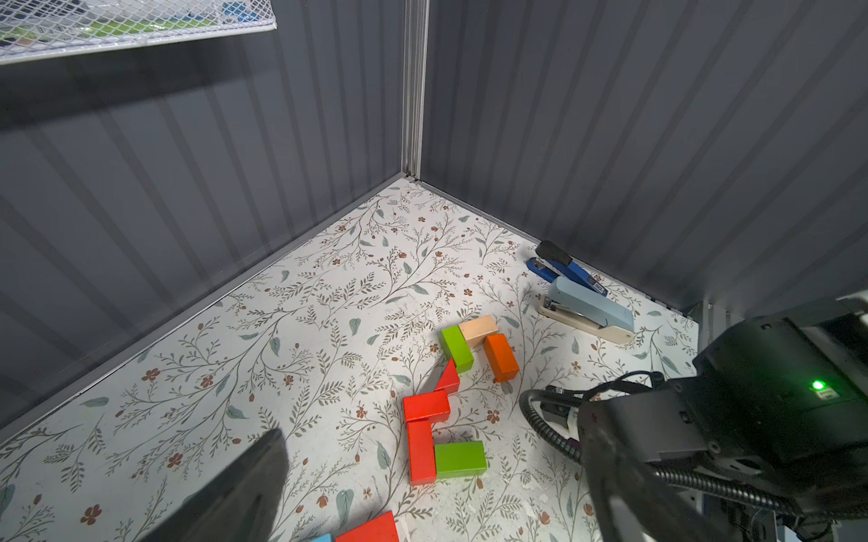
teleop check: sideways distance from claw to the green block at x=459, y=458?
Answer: It comes to 3.0 centimeters right.
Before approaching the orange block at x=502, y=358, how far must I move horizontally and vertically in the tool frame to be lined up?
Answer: Go 10.1 centimeters right and 22.5 centimeters down.
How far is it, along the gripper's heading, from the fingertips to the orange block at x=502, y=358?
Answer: About 28.6 centimeters, forward only.
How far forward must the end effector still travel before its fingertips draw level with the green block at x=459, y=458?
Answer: About 16.5 centimeters, forward only.
